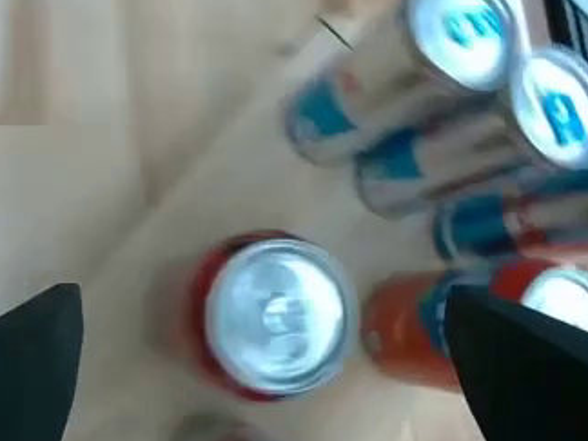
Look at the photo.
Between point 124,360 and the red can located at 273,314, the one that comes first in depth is the red can located at 273,314.
